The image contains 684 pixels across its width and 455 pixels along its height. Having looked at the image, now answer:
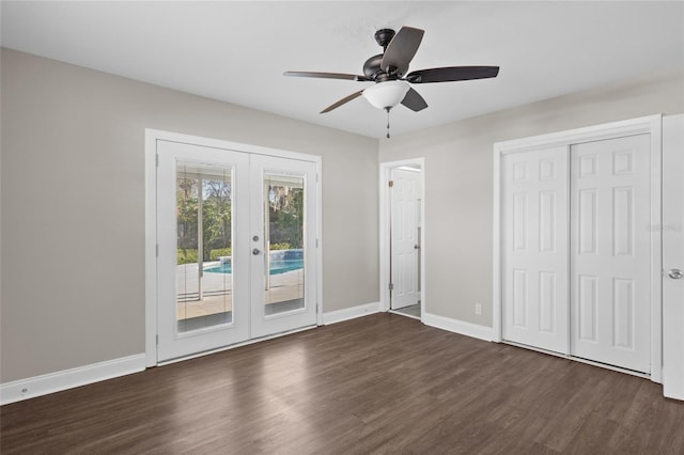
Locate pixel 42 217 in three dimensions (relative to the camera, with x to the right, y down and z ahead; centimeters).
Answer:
(-231, -8, 273)

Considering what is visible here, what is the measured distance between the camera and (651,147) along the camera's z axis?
2.95 metres

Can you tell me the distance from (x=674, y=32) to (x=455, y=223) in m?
2.51

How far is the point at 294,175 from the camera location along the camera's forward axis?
4336 mm

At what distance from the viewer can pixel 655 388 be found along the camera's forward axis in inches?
111

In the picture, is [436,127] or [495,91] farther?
[436,127]

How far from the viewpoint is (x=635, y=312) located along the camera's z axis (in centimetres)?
313

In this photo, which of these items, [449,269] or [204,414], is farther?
[449,269]

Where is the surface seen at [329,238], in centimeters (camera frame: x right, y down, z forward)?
(-16, 15, 468)

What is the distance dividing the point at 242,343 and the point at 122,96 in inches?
104

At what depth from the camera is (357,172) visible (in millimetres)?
5027

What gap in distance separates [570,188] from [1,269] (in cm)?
486

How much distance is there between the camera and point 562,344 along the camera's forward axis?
139 inches

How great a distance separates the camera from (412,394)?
2.73m

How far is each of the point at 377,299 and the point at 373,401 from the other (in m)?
2.68

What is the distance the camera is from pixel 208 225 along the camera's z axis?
11.8 feet

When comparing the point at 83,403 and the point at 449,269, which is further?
the point at 449,269

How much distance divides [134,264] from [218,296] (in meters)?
0.86

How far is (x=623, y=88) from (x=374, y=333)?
3443 millimetres

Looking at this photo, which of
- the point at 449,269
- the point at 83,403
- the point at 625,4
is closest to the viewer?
the point at 625,4

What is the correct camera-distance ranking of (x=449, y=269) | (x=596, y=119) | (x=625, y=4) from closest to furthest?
(x=625, y=4) < (x=596, y=119) < (x=449, y=269)

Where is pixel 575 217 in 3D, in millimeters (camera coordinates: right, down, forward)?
(2291, -100, 3477)

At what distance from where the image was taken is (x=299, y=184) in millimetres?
4391
